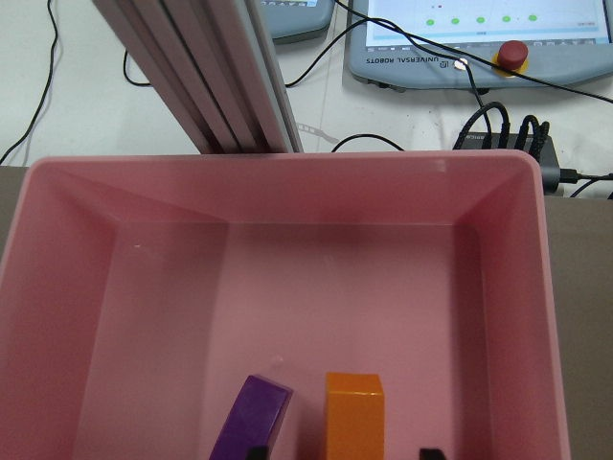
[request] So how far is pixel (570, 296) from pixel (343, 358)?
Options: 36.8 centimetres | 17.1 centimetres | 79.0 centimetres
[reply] 17.1 centimetres
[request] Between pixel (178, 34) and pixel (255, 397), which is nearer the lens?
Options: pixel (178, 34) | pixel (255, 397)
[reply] pixel (178, 34)
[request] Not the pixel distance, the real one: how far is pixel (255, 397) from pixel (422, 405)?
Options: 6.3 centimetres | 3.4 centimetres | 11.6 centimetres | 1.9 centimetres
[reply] 11.6 centimetres
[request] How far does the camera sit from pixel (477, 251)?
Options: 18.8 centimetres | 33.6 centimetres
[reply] 33.6 centimetres
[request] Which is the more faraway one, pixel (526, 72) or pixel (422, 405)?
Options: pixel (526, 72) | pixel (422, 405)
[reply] pixel (526, 72)
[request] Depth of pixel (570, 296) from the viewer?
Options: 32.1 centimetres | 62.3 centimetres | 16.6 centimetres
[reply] 32.1 centimetres
